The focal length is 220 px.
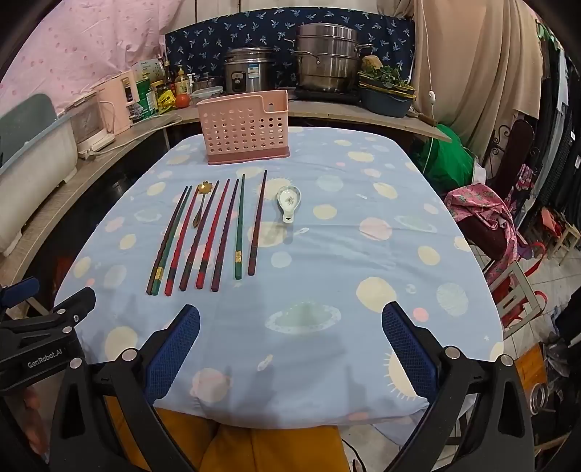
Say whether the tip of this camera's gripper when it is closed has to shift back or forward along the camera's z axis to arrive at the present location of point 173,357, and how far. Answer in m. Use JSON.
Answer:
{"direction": "back", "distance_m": 0.051}

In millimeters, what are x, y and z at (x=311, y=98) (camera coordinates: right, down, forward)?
(83, -610, 800)

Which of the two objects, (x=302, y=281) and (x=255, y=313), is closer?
(x=255, y=313)

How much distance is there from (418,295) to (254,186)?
31.5cm

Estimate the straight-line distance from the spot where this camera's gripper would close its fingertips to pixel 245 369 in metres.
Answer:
0.105

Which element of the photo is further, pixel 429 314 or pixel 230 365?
pixel 429 314

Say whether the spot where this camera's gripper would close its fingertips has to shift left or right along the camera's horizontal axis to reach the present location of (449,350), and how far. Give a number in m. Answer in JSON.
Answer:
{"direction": "right", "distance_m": 0.059}

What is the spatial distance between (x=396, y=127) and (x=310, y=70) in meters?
0.425

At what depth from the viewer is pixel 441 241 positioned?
290 mm

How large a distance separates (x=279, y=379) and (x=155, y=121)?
89.1 centimetres

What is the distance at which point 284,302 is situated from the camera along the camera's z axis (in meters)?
0.234

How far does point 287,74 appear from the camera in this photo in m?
1.031

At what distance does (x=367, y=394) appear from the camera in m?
0.164

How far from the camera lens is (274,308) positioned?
22.9 centimetres

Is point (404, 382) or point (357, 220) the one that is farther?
point (357, 220)

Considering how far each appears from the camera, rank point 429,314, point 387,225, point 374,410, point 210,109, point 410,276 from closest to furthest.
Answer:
1. point 374,410
2. point 429,314
3. point 410,276
4. point 387,225
5. point 210,109

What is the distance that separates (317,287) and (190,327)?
169mm

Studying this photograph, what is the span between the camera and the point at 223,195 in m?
0.370

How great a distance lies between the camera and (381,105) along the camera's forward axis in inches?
27.36

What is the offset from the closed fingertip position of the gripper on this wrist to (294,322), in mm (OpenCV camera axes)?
(2, 42, 88)

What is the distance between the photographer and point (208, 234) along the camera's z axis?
0.307 metres

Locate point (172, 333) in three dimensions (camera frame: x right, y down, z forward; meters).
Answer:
(-0.051, 0.039, 0.081)

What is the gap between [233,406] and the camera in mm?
157

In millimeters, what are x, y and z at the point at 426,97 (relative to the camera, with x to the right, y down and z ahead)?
(715, -775, 844)

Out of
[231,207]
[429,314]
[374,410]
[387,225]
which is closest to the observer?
[374,410]

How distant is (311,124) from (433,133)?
0.475m

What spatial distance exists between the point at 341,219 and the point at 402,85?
28.71 inches
